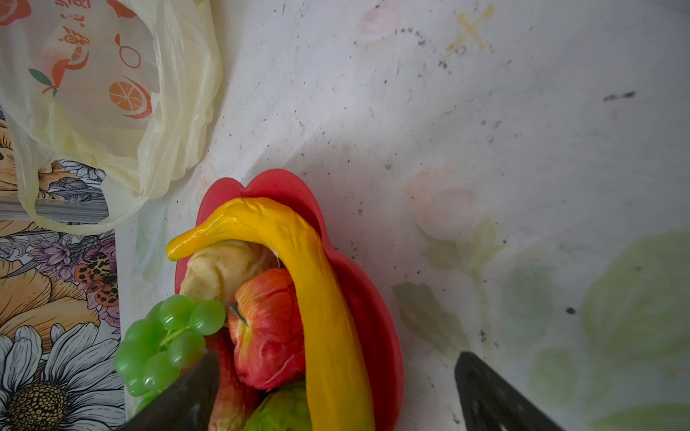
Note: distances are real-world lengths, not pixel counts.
Q: distance between the spot at pixel [236, 35] and the spot at pixel [247, 261]? Roughly is fine.

274 mm.

What depth does the camera see the spot at pixel [265, 384] at? Roughly is fine.

135 mm.

Give the depth of the spot at pixel [247, 261] relative to the camera. Roughly is fine.

175 mm.

Find the depth of the spot at pixel [146, 339]. Roughly is fine.

148 mm.

At what distance from the camera does the spot at pixel [300, 46] appear? Roughly is fine.

218 mm.

depth of the spot at pixel [571, 114]
Roughly is fine.

106 mm.

Estimate how far the spot at pixel [571, 114] lies from the spot at pixel [265, 384] in the physical scene. Roughly is fine.

194 mm.

